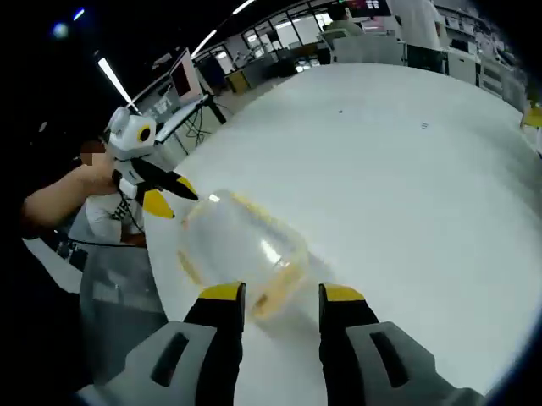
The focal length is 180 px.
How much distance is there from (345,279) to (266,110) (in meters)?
0.596

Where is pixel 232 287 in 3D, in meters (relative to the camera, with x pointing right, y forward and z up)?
(-0.028, 0.100, -0.050)

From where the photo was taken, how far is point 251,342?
0.173m

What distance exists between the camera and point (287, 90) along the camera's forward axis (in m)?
0.652

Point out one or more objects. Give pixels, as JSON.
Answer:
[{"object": "container", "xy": [241, 245]}]

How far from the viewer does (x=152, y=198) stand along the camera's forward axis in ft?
0.636

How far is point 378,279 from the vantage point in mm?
165

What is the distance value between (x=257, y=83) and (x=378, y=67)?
15.206ft

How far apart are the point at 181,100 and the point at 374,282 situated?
1.047 m

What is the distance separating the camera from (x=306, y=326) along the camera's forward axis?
0.167 metres

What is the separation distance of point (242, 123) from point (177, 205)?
0.361 meters

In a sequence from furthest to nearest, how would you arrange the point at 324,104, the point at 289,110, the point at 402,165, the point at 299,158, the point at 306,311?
1. the point at 289,110
2. the point at 324,104
3. the point at 299,158
4. the point at 402,165
5. the point at 306,311

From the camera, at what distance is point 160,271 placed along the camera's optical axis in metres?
0.316

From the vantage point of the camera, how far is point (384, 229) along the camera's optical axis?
195mm

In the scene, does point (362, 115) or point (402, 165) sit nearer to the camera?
point (402, 165)

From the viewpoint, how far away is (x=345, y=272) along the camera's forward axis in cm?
18.6

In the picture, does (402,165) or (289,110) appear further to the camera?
(289,110)

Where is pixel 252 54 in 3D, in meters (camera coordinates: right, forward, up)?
(-0.732, 3.829, 4.431)
